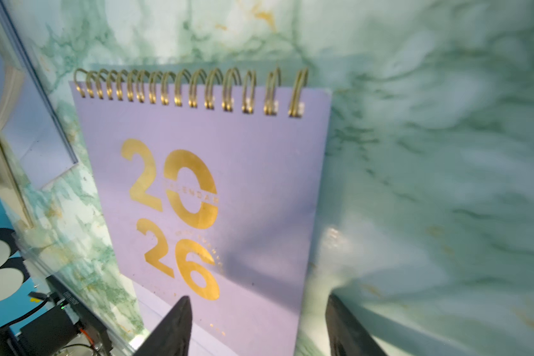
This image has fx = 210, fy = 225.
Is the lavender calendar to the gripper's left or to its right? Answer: left
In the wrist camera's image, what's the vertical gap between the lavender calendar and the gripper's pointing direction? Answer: 5 centimeters up
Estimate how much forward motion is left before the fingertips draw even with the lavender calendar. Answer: 3 centimeters
